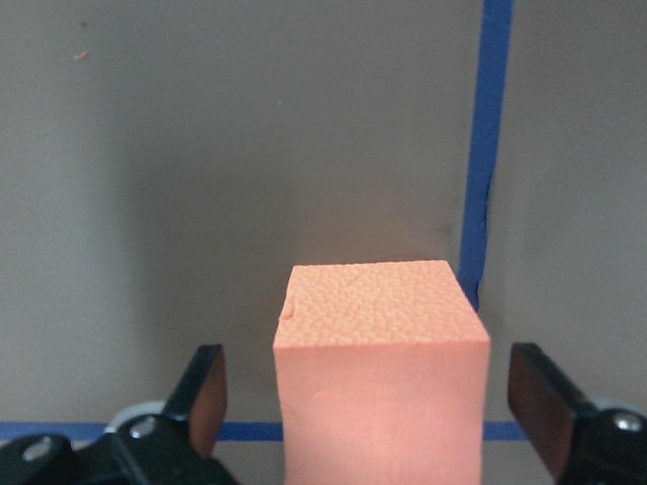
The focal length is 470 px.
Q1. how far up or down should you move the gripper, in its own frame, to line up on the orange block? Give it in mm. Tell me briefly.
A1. Should be 16 mm up.

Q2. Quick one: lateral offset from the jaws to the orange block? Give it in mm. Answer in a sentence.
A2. My estimate is 3 mm right.

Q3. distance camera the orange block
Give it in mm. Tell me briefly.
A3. Roughly 131 mm from the viewpoint.

